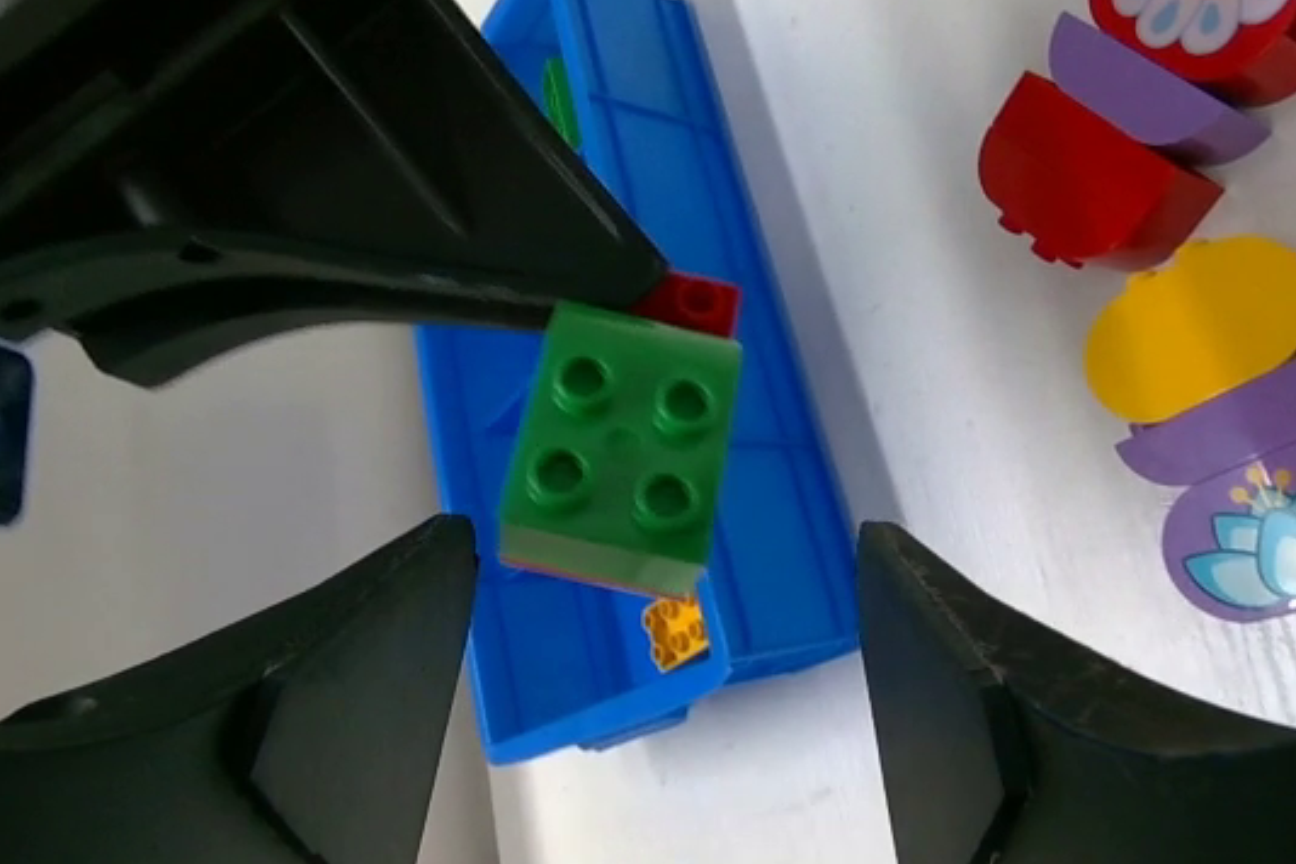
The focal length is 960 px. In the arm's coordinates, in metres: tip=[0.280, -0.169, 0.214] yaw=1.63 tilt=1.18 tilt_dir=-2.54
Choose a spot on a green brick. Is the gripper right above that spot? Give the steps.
Green brick: at (629, 416)
Going straight down, the gripper lands at: (661, 543)
Error right in the picture ~ -0.002 m
Error up in the picture ~ 0.020 m
Picture right, in the arm's axes = (cos(yaw), sin(yaw)) = (cos(1.63), sin(1.63)) = (-0.059, 0.998)
Picture up, in the arm's axes = (-sin(yaw), cos(yaw)) = (-0.998, -0.059)
Move = error right * picture right + error up * picture up = -0.002 * (-0.059, 0.998) + 0.020 * (-0.998, -0.059) = (-0.020, -0.003) m
Target = tip + move = (0.280, -0.169) + (-0.020, -0.003) = (0.260, -0.172) m
Distance to move = sqrt((-0.020)**2 + (-0.003)**2) = 0.02022 m
Lined up (within 0.02 m)? 0.02022 >= 0.02, so no
